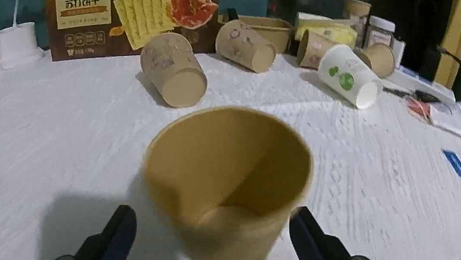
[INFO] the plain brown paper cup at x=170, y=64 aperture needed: 2.3 inches.
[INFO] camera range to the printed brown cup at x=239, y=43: 15.8 inches.
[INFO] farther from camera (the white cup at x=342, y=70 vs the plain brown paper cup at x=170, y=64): The white cup.
